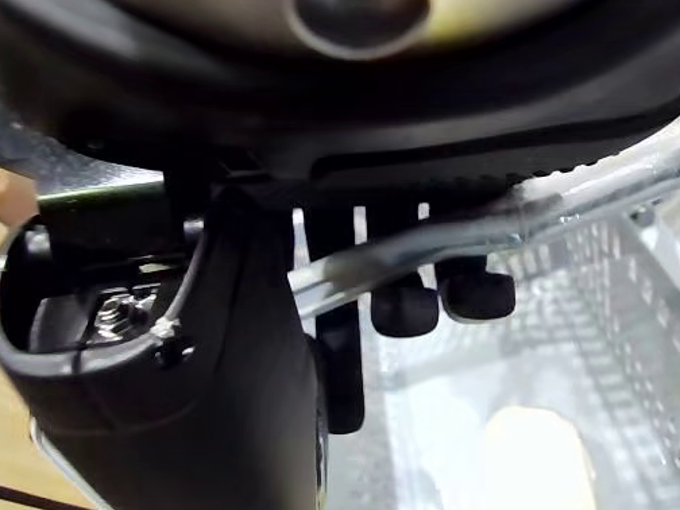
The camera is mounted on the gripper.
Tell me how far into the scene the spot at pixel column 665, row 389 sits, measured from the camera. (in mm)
About 233mm.

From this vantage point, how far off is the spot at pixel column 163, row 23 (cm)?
About 4.2cm.

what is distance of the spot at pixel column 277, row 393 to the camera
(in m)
About 0.066m.

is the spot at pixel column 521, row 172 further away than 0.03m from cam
Yes.

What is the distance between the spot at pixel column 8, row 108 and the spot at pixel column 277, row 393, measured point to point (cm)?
About 5.4cm.

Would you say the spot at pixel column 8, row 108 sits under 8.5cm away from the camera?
Yes.

